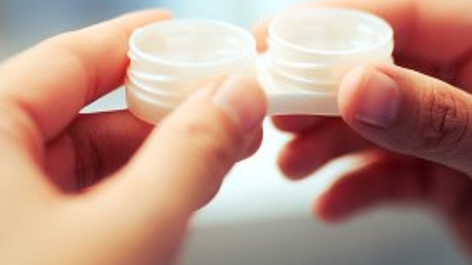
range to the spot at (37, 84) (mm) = 270
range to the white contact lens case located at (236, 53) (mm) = 283
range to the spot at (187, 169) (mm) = 244
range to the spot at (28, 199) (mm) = 237
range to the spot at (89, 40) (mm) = 286
